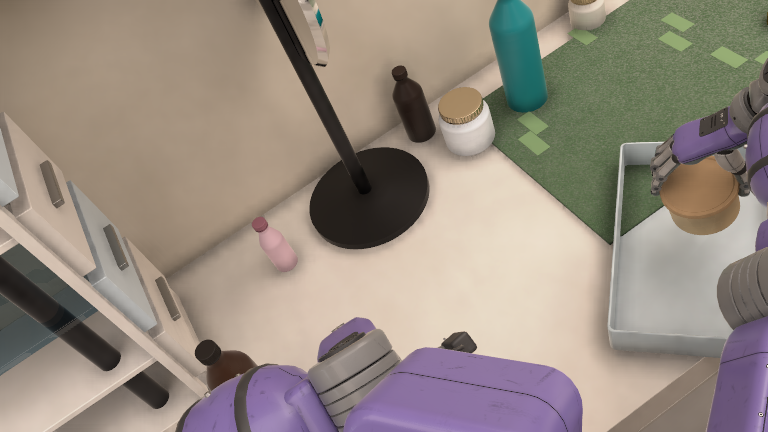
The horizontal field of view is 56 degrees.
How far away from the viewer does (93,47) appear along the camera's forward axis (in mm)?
1096

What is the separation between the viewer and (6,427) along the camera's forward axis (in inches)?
42.69

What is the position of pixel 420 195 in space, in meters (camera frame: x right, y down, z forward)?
(0.068, -0.038, 1.340)

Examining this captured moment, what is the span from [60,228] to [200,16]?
1.420 ft

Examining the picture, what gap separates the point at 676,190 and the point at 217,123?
2.524 feet

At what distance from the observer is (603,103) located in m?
1.354

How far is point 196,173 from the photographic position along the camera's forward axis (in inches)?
52.07

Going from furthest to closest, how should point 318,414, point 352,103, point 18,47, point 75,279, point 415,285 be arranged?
1. point 352,103
2. point 415,285
3. point 18,47
4. point 75,279
5. point 318,414

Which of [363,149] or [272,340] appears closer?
[272,340]

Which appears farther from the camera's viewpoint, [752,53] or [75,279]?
[752,53]

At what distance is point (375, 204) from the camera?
1.348 m

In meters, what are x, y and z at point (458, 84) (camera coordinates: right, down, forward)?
(0.157, -0.278, 1.520)

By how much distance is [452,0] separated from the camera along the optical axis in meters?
1.383

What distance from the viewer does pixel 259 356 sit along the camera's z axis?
1248 millimetres

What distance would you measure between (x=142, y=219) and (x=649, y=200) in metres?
0.894

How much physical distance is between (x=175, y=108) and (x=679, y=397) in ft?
3.033

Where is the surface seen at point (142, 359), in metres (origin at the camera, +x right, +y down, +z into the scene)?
(-0.364, 0.216, 1.085)

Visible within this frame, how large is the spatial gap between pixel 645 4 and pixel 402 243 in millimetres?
725

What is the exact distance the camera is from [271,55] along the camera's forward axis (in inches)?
49.48

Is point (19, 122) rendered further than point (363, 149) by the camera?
No

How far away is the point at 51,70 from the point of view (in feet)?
3.560

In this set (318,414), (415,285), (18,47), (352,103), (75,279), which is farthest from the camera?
(352,103)

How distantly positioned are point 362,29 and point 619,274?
2.053 ft
